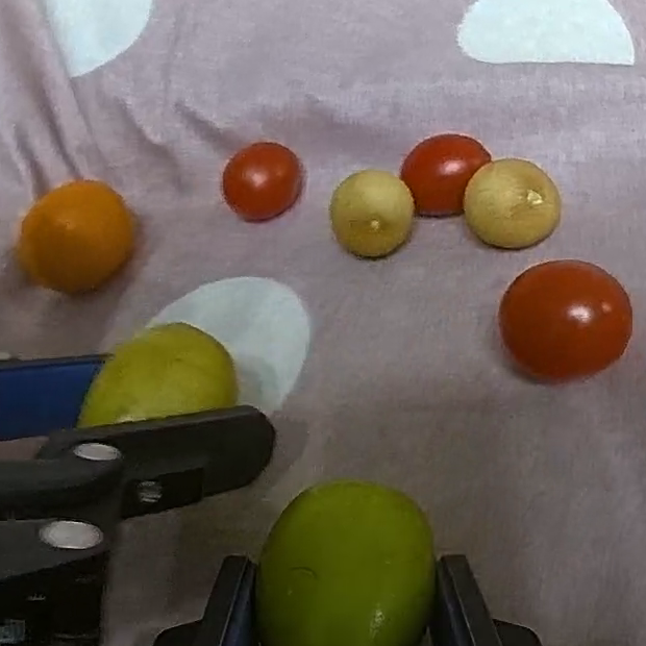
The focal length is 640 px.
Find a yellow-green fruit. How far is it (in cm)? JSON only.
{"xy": [172, 368], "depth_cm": 13.6}
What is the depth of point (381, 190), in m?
0.180
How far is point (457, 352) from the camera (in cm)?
16.6
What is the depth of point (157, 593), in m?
0.150
